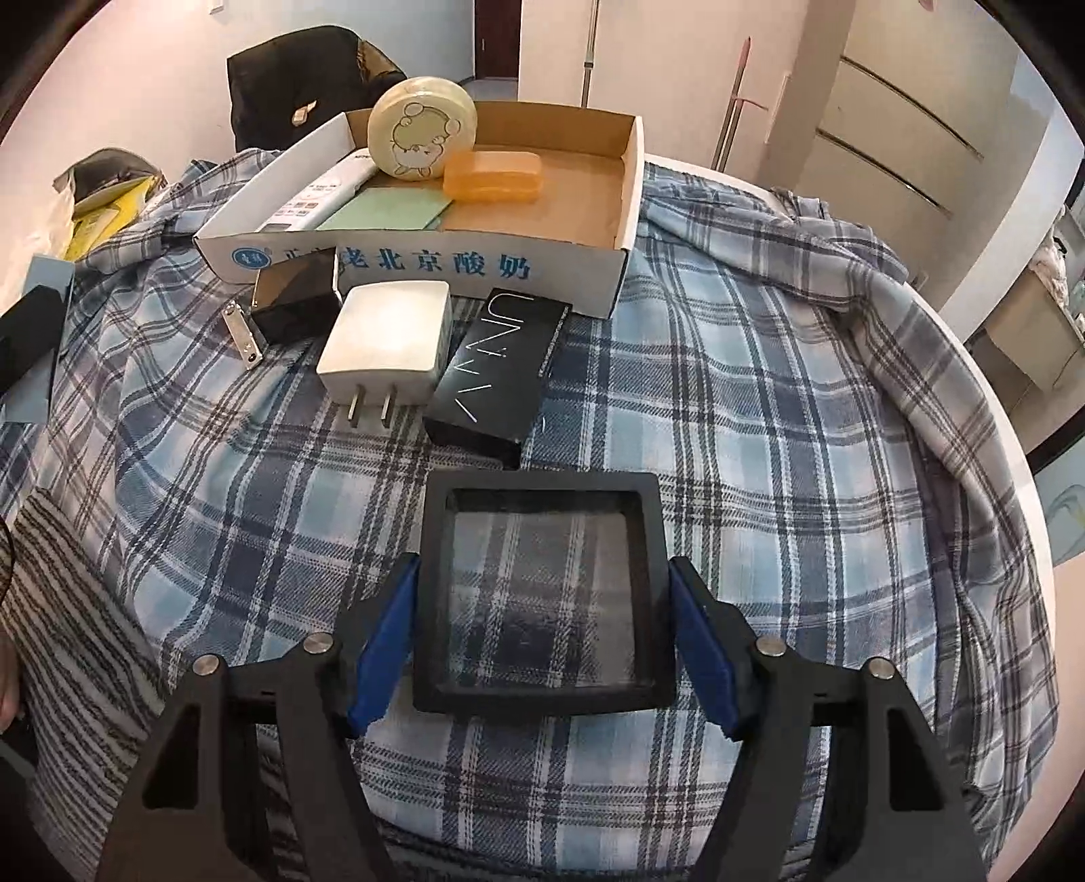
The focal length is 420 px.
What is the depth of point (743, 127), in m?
1.004
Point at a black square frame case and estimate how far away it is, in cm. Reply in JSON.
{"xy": [542, 590], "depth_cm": 12.3}
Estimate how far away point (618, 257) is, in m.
0.143
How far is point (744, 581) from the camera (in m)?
0.125
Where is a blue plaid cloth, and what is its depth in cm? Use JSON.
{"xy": [746, 406], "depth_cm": 16.1}
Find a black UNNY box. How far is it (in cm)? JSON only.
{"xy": [498, 370], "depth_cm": 14.0}
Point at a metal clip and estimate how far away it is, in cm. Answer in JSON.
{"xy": [243, 338], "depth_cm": 16.1}
